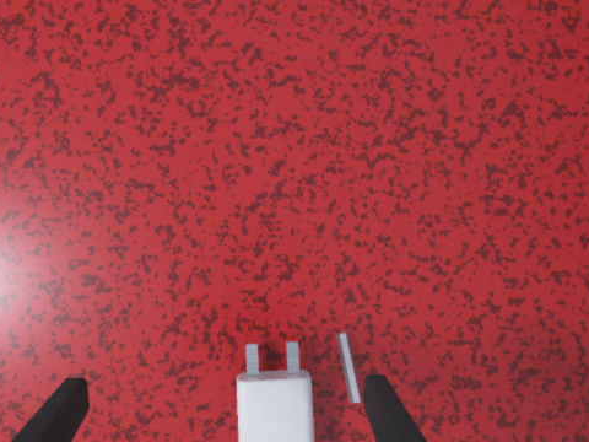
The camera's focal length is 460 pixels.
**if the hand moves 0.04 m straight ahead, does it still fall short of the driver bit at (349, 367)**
yes

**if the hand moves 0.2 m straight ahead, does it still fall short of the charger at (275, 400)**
no

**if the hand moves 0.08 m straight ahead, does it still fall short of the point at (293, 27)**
yes

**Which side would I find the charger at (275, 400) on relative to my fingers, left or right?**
right

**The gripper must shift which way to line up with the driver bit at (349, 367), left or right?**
right

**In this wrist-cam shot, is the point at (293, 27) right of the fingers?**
yes

